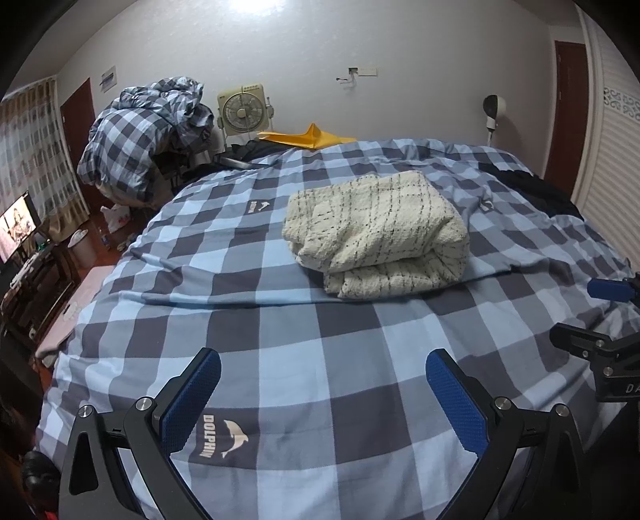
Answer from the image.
At which pixel can you see a folded cream sweater, and how far away, in inches? Not visible? Then just say "N/A".
=> (378,234), 11.6in
From where the camera stands, is the spot at (436,466) or the spot at (247,162) closer?
=> spot at (436,466)
Work out whether the small fan or the spot at (226,143) is the more distant one. Not visible? Then just say "N/A".
=> spot at (226,143)
Measure how far the spot at (476,227) and the spot at (306,307) are from each other. Measure in inches. Digits only.
=> 15.9
